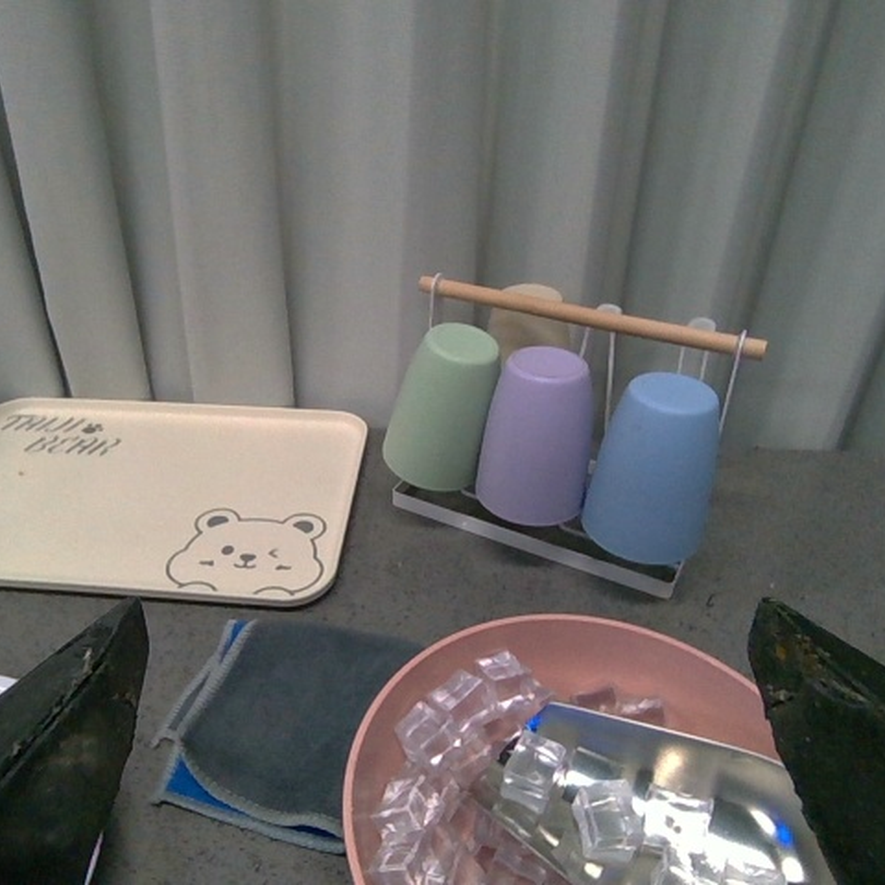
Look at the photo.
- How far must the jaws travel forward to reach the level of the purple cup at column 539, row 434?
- About 13.4 in, forward only.
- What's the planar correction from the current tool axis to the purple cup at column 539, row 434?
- Go 3.8 in right and 6.2 in down.
